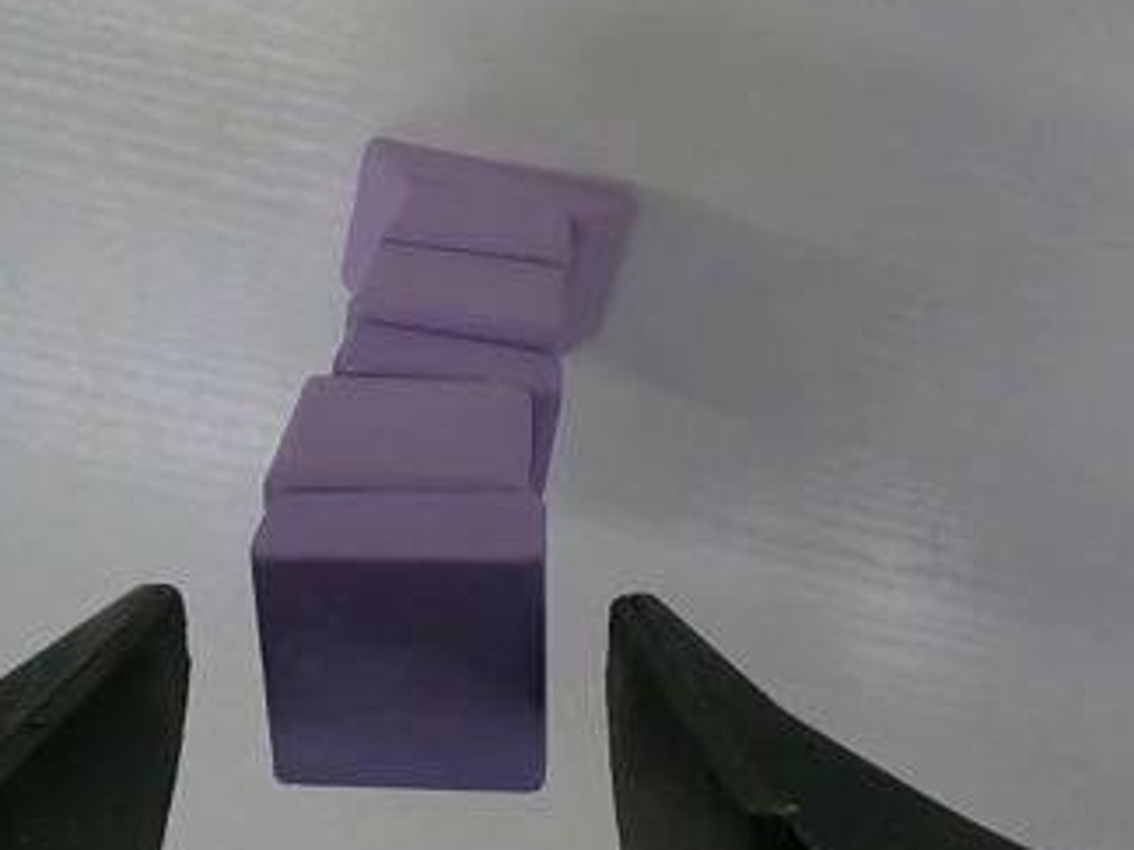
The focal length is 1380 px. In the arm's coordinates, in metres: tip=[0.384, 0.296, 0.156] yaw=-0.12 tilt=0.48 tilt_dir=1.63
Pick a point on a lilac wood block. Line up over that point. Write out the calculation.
Lilac wood block: at (362, 435)
Where the gripper would land: (390, 621)
Gap right in the image ≈ -0.006 m
Gap up in the image ≈ 0.014 m
Image right, in the arm's axes = (cos(yaw), sin(yaw)) = (cos(-0.12), sin(-0.12)) = (0.993, -0.120)
Image up, in the arm's axes = (-sin(yaw), cos(yaw)) = (0.120, 0.993)
Move = gap right · image right + gap up · image up = -0.006 · (0.993, -0.120) + 0.014 · (0.120, 0.993) = (-0.004, 0.015) m
New position = tip + move = (0.384, 0.296) + (-0.004, 0.015) = (0.380, 0.311) m
Distance to move = √((-0.004)² + 0.015²) = 0.016 m
Already lined up (within 0.02 m)? 0.016 < 0.02, so yes
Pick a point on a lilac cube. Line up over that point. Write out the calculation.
Lilac cube: at (463, 295)
Where the gripper would land: (390, 621)
Gap right in the image ≈ 0.003 m
Gap up in the image ≈ 0.019 m
Image right, in the arm's axes = (cos(yaw), sin(yaw)) = (cos(-0.12), sin(-0.12)) = (0.993, -0.120)
Image up, in the arm's axes = (-sin(yaw), cos(yaw)) = (0.120, 0.993)
Move = gap right · image right + gap up · image up = 0.003 · (0.993, -0.120) + 0.019 · (0.120, 0.993) = (0.005, 0.019) m
New position = tip + move = (0.384, 0.296) + (0.005, 0.019) = (0.389, 0.315) m
Distance to move = √(0.005² + 0.019²) = 0.01965 m
Already lined up (within 0.02 m)? 0.01965 < 0.02, so yes
